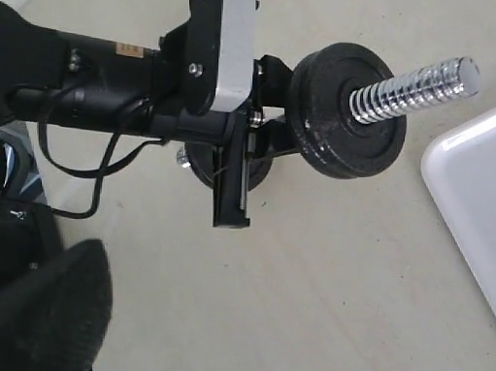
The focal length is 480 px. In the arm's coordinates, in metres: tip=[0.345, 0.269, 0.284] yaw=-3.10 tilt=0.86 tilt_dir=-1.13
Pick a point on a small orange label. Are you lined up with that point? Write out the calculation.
Small orange label: pixel (123, 49)
Going straight down, the gripper lands at: (458, 329)
Error right in the picture ≈ -0.141 m
Error up in the picture ≈ 0.142 m
Picture right, in the arm's axes = (cos(yaw), sin(yaw)) = (cos(-3.10), sin(-3.10)) = (-0.999, -0.042)
Picture up, in the arm's axes = (-sin(yaw), cos(yaw)) = (0.042, -0.999)
Move = error right · picture right + error up · picture up = -0.141 · (-0.999, -0.042) + 0.142 · (0.042, -0.999) = (0.147, -0.136) m
Target = tip + move = (0.345, 0.269) + (0.147, -0.136) = (0.492, 0.133) m
Distance to move = √(0.147² + (-0.136)²) = 0.200 m
Lined up (within 0.02 m)? 0.200 ≥ 0.02, so no
